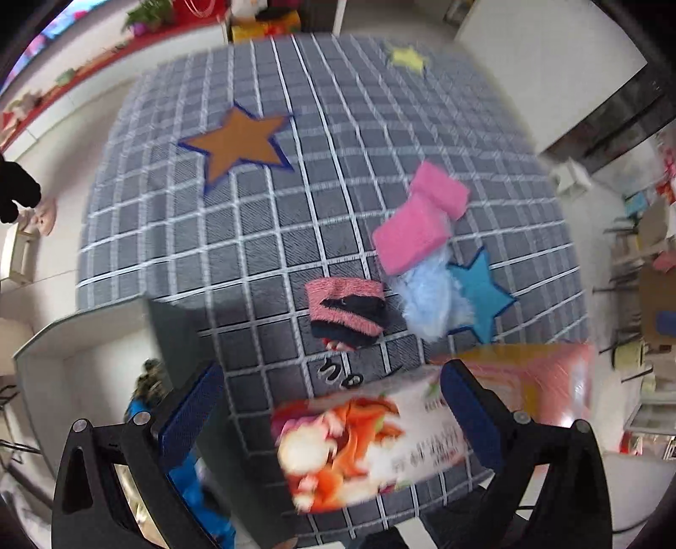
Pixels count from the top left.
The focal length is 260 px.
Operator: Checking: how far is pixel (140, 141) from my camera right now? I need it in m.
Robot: Its depth is about 0.24 meters.
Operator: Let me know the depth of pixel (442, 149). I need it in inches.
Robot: About 12 inches from the camera.
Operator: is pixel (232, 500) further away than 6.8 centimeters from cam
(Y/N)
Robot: Y
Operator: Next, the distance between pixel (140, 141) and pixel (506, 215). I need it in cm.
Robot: The distance is about 52 centimeters.
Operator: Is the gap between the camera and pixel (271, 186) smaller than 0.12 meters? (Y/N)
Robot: N
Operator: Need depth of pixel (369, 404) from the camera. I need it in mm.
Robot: 177 millimeters.
